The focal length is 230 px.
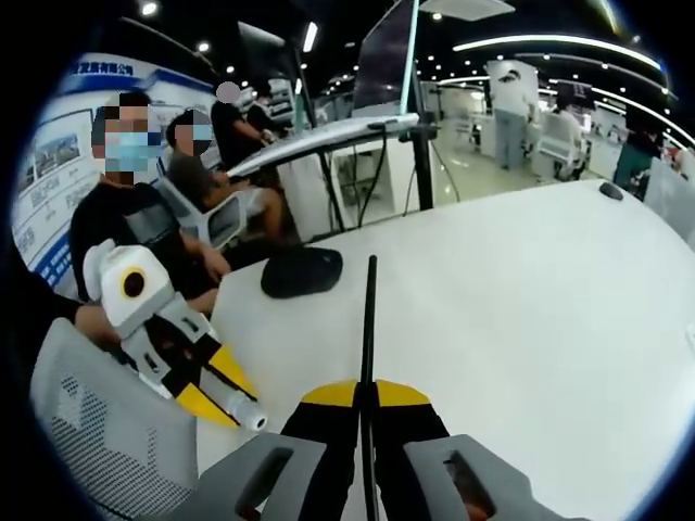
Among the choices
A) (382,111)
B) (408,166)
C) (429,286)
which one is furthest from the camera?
(408,166)

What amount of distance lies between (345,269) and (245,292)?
0.134 metres

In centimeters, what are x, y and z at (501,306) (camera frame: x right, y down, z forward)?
(13.7, 3.5, 18.6)

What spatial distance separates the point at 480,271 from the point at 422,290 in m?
0.071

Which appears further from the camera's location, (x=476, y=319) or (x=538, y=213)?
(x=538, y=213)

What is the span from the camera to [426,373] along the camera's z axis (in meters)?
0.155

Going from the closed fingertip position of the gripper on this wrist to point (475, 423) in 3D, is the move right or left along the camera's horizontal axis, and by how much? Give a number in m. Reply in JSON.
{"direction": "right", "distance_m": 0.076}

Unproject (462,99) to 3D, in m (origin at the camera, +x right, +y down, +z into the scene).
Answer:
(2.113, -3.402, 3.312)

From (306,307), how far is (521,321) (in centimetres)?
21.3

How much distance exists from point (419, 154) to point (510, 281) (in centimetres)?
33.4

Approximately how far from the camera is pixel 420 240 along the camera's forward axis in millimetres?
293

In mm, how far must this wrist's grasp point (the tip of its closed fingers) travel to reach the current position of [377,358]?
51

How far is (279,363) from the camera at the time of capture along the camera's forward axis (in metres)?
0.184

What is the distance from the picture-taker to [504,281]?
0.208 m

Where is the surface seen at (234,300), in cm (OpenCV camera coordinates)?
(-15.7, 4.0, 26.5)

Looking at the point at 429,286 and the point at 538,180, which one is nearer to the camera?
the point at 429,286

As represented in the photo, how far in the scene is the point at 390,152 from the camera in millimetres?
1459

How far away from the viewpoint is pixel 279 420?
0.141m

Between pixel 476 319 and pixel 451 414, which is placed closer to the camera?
pixel 451 414

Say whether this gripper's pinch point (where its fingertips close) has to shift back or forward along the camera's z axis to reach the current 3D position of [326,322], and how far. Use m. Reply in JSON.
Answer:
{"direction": "forward", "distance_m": 0.088}

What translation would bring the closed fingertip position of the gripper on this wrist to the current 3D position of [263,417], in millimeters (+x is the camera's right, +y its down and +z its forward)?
(-68, 40, -1)

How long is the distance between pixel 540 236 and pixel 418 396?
31.0cm

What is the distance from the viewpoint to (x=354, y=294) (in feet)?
0.776

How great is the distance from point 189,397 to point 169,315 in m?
0.082

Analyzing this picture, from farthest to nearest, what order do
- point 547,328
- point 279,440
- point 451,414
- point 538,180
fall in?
point 538,180, point 547,328, point 451,414, point 279,440

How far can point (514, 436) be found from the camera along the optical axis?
3.78 inches

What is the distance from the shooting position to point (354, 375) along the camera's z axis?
0.166 meters
